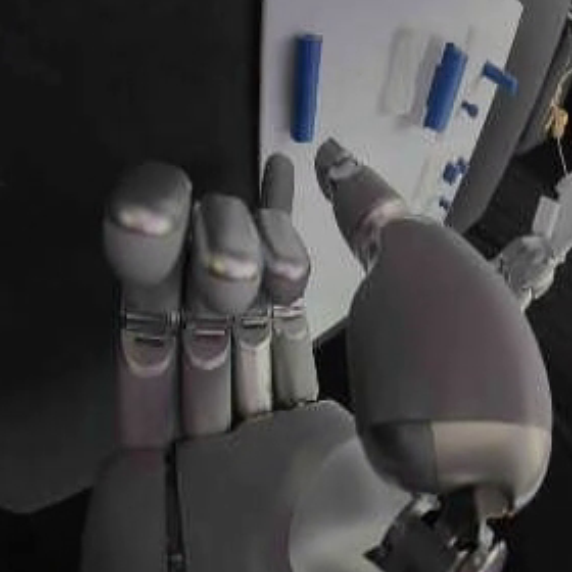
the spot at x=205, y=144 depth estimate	144 millimeters
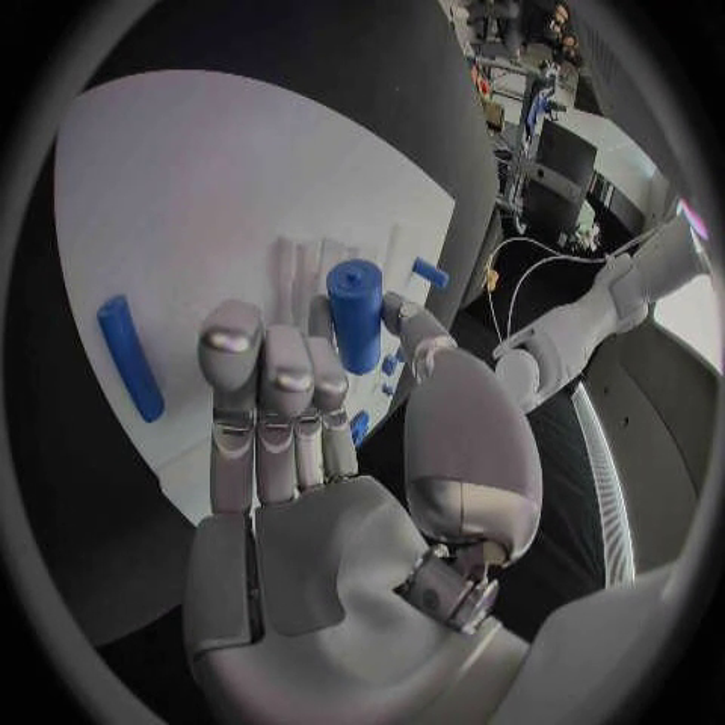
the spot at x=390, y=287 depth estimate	207 millimeters
